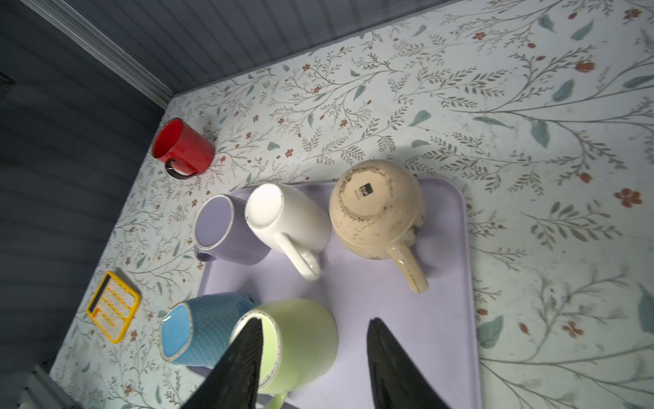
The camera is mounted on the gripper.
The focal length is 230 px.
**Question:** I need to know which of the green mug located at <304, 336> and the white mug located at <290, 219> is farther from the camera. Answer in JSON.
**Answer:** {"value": "white mug"}

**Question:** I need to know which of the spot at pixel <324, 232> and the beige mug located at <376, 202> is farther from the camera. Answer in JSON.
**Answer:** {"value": "spot at pixel <324, 232>"}

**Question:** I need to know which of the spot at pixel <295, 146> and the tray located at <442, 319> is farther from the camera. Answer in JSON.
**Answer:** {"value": "spot at pixel <295, 146>"}

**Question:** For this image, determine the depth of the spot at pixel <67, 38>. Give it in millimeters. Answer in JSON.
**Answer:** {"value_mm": 577}

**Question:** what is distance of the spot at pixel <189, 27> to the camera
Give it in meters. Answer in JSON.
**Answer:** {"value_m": 0.545}

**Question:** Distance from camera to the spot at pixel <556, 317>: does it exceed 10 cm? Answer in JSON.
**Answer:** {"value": true}

